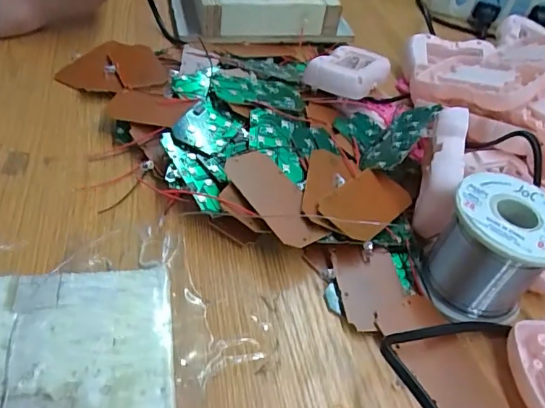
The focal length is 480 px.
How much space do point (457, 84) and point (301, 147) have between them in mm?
152

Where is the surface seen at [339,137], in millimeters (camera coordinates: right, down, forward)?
(50, -50, 372)

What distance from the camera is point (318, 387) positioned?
0.239 metres

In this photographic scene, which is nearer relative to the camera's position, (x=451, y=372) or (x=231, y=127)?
(x=451, y=372)

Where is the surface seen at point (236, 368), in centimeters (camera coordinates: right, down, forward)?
(-1.8, 8.1, 23.7)

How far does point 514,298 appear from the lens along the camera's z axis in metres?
0.278

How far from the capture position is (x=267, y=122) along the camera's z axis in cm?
35.0

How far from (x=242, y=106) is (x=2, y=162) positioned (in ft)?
0.558

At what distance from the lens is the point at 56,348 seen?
224mm

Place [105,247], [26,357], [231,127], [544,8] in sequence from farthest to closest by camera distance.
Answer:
[544,8] → [231,127] → [105,247] → [26,357]

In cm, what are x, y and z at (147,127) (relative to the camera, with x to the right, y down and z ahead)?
(-8.8, -5.4, 33.8)

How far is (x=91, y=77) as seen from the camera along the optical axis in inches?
15.62

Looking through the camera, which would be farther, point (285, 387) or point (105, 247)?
point (105, 247)

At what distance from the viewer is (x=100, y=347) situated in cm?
22.8

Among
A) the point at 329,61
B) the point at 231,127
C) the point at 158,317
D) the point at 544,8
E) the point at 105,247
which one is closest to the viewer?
the point at 158,317

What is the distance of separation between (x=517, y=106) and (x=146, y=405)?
0.319m

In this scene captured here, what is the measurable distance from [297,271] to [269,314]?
3.9cm

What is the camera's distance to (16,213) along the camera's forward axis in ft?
0.940

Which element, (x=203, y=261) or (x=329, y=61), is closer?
(x=203, y=261)

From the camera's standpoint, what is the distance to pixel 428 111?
363mm

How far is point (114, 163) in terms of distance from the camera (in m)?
0.327

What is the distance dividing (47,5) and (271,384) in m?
0.382

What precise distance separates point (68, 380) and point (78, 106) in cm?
23.1
